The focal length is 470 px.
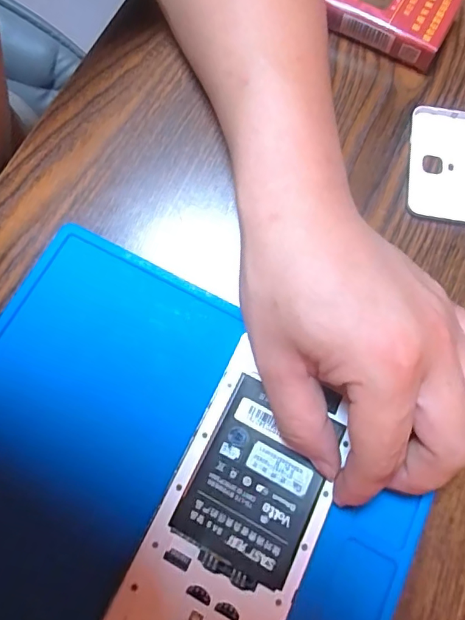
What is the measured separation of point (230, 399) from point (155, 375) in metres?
0.04

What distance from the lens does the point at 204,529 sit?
233 mm

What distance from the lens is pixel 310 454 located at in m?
0.22

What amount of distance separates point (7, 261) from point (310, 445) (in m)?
0.18

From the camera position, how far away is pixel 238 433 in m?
0.24

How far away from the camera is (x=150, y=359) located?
0.833 ft

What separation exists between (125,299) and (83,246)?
0.126 feet

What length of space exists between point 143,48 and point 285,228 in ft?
0.58

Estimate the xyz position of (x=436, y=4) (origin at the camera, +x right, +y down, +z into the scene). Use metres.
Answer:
(0.126, -0.188, 0.253)

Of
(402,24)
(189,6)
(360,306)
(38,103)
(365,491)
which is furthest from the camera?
(38,103)

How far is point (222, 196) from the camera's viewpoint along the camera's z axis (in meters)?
0.27

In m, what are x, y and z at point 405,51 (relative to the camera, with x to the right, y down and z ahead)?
(0.108, -0.161, 0.262)

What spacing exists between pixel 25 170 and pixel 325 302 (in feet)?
0.65

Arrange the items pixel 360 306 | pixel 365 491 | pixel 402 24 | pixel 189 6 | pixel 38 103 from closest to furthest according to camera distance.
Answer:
pixel 360 306 < pixel 365 491 < pixel 189 6 < pixel 402 24 < pixel 38 103

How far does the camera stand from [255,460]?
23.7 cm

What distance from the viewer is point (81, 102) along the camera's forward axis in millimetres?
278

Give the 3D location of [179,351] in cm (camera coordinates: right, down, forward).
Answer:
(-2.7, 1.9, 25.4)

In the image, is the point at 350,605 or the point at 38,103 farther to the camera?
the point at 38,103

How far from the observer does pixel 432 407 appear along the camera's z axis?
192 mm

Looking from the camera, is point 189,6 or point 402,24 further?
point 402,24

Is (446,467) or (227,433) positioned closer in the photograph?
(446,467)

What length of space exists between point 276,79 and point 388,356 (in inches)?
5.25

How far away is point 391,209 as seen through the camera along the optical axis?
10.18 inches
